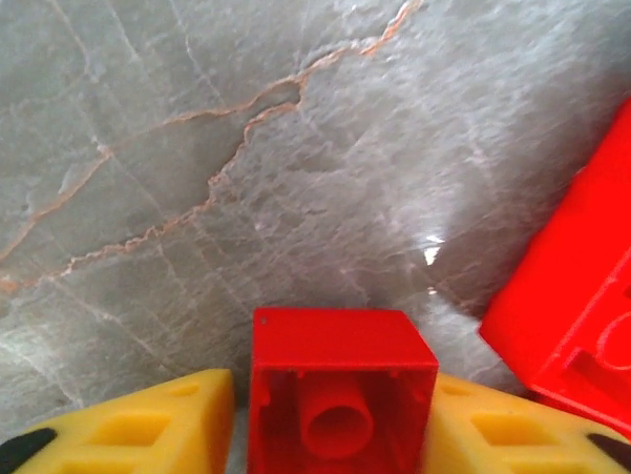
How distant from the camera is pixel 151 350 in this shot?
0.088m

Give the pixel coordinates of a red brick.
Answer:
[339,372]

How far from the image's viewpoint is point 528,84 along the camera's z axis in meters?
0.081

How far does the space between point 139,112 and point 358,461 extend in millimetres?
78

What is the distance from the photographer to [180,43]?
70mm

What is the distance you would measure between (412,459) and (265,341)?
0.120 feet

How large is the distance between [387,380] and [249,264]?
36 millimetres

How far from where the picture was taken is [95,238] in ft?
0.258

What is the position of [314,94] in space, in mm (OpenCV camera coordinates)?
(0, -26, 76)

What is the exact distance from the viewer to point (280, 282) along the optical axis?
0.284ft

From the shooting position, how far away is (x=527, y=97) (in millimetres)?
82

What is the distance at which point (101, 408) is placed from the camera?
71 millimetres

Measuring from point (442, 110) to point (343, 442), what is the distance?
6.6cm

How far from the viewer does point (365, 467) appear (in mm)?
81

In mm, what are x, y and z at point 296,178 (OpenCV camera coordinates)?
(-4, -11, 80)

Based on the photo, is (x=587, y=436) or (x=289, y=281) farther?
(x=289, y=281)

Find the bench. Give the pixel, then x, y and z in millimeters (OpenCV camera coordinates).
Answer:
(193, 140), at (-22, -18, 76)
